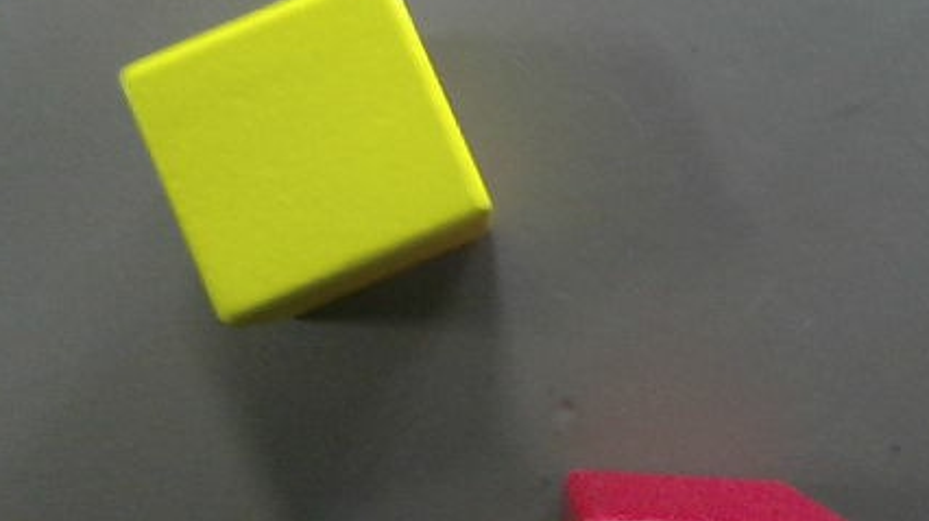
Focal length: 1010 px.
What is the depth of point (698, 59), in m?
0.227
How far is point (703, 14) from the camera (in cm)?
22.8
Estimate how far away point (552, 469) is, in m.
0.217
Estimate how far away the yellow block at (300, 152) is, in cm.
17.0
